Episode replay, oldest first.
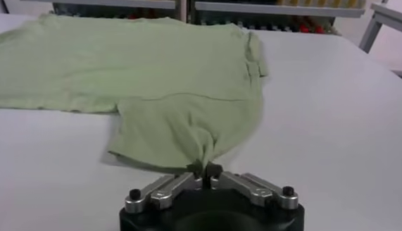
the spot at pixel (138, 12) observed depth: 1.445 m
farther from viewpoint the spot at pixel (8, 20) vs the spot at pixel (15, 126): the spot at pixel (8, 20)
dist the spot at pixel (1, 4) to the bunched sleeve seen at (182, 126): 1.518 m
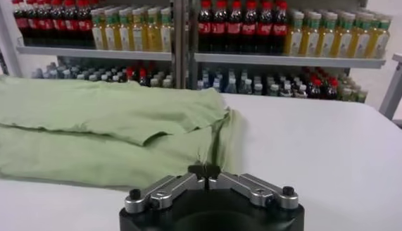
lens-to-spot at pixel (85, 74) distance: 1.334 m
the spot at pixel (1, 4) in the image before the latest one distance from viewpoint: 1.219 m
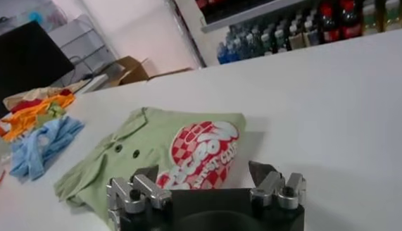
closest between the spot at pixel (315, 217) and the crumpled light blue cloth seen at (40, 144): the spot at pixel (315, 217)
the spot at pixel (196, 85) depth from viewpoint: 0.529 m
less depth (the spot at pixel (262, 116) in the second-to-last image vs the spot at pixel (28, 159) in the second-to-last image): the spot at pixel (28, 159) in the second-to-last image
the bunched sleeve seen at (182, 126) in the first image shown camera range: 0.277 m
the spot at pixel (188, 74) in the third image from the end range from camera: 0.404 m
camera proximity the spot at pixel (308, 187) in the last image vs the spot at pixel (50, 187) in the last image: the spot at pixel (308, 187) in the last image
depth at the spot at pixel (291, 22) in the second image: 1.091 m
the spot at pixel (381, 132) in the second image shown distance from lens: 0.363 m
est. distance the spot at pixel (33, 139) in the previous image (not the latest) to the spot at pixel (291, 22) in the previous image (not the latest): 1.115 m
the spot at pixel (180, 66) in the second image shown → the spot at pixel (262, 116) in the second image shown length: 0.770 m
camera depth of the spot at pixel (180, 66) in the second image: 1.107 m
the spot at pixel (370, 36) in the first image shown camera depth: 1.110 m
